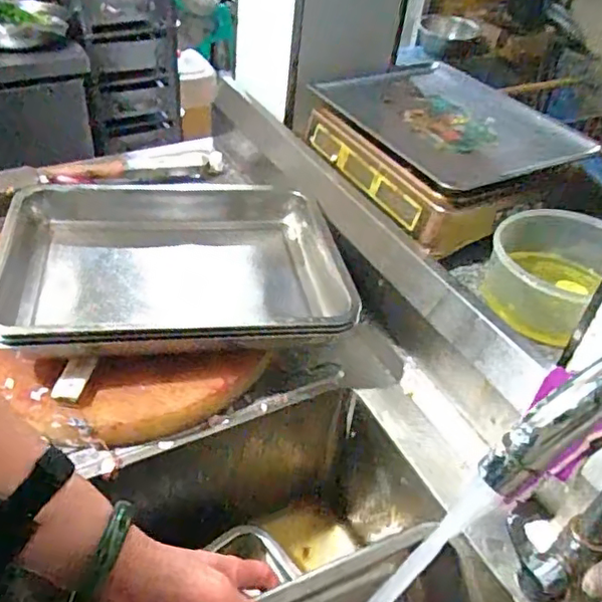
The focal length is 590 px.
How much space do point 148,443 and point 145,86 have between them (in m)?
1.36

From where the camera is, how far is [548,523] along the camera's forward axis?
0.57 metres

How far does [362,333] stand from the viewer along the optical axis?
2.494 ft

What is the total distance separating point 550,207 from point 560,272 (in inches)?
3.21

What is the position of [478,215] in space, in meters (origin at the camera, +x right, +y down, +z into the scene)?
(0.210, -0.102, 0.719)

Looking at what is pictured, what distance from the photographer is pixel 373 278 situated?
746 millimetres

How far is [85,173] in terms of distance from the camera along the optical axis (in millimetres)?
937

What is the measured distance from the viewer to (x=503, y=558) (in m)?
0.55

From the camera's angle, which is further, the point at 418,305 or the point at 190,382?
the point at 418,305

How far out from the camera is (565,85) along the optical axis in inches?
102.83

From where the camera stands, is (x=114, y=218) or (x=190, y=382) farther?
(x=114, y=218)

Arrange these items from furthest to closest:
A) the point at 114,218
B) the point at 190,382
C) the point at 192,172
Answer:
the point at 192,172, the point at 114,218, the point at 190,382

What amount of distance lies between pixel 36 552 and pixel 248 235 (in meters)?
0.53

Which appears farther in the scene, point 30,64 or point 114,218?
point 30,64

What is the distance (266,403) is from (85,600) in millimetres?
305

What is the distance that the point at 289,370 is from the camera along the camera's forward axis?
703 millimetres

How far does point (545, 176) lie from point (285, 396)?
38.9 cm

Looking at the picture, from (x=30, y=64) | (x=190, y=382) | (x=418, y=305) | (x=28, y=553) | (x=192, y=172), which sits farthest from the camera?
(x=30, y=64)

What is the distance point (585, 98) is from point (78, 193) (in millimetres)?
2471

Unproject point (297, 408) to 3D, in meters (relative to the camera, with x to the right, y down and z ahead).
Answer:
(-0.005, 0.131, 0.722)

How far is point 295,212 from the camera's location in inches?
32.34

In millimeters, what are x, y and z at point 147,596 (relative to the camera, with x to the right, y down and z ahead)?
(-100, 192, 379)

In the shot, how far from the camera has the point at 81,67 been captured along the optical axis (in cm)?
143.4
